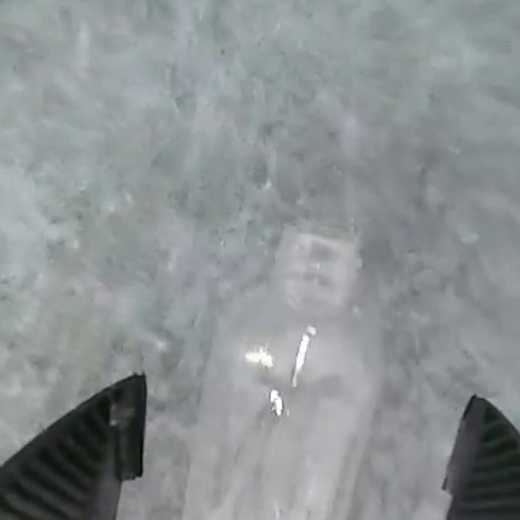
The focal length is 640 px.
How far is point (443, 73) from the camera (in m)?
0.161
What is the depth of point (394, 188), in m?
0.170
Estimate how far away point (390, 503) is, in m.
0.201
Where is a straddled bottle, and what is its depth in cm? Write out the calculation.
Location: (285, 424)
Opposite edges: (198, 424), (360, 452)
Apparent size = sqrt((360 - 198)**2 + (452 - 424)**2) = 164 px
Real size ~ 5.0 cm
Depth = focal length * real size / apparent size = 640 * 5.0 / 164 = 19.5 cm
